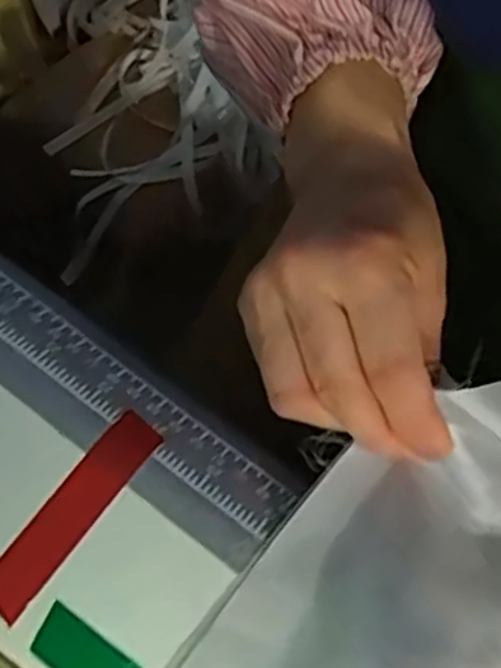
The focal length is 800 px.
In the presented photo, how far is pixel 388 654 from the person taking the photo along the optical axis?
247 mm

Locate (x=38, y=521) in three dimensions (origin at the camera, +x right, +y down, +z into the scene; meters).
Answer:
(-0.071, 0.063, 0.275)

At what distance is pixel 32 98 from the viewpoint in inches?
27.53

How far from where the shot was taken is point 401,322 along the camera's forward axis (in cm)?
26.2

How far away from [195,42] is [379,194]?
0.427 m

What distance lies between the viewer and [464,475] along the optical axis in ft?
0.949

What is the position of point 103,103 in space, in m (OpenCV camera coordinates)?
(-0.125, -0.198, 0.679)

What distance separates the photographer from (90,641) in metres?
0.264

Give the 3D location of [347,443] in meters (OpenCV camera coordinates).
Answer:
(0.036, 0.040, 0.295)

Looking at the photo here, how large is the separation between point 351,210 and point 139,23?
0.509 metres

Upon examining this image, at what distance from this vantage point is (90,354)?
0.307 meters

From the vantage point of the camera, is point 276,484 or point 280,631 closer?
point 280,631

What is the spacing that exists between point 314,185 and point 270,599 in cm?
15.8

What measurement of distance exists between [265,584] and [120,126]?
1.619 ft

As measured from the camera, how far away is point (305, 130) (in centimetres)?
33.1

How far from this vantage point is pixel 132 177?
0.657 meters

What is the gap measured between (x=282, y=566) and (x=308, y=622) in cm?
2.0

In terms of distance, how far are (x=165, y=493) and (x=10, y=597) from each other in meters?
0.059

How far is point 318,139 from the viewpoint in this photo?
1.070 ft

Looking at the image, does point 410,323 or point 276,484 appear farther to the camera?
point 276,484
